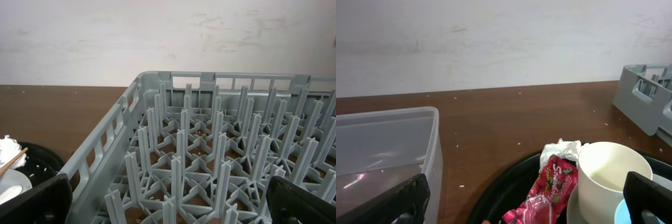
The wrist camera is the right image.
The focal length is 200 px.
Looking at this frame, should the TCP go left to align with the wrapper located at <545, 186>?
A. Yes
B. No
B. No
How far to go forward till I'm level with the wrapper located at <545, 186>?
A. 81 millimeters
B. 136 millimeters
B. 136 millimeters
